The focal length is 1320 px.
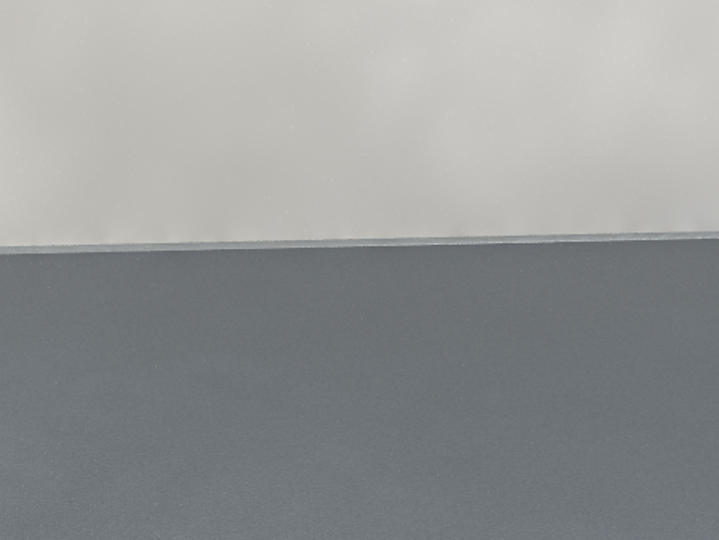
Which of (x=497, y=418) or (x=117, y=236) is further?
(x=117, y=236)

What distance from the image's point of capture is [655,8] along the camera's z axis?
6778mm

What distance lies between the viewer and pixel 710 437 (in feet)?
17.1

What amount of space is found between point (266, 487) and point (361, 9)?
273 centimetres

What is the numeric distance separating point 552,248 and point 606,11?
4.00ft

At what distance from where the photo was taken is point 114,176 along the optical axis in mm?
6549

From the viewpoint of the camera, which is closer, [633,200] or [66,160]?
[66,160]

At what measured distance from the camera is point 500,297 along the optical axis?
6.39 meters

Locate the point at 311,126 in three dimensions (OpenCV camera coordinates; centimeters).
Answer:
(-24, -71, 665)

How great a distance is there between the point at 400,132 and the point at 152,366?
1.98 meters

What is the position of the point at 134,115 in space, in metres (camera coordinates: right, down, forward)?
(-1.09, -0.74, 6.46)

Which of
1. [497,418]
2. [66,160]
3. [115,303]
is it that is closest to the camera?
[497,418]

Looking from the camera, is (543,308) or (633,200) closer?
(543,308)

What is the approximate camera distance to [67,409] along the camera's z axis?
16.8 feet

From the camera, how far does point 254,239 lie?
6.82m

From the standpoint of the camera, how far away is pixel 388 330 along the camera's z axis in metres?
5.97

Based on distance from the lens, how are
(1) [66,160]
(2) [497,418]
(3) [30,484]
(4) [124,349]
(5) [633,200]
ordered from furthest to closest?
(5) [633,200] → (1) [66,160] → (4) [124,349] → (2) [497,418] → (3) [30,484]

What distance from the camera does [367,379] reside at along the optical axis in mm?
5501

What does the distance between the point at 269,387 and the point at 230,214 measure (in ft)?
5.18

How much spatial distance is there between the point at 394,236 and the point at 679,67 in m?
1.68

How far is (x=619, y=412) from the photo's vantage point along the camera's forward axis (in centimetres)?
536

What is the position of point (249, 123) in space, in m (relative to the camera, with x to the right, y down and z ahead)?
(-0.54, -0.72, 6.58)

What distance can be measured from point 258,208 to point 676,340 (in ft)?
7.12
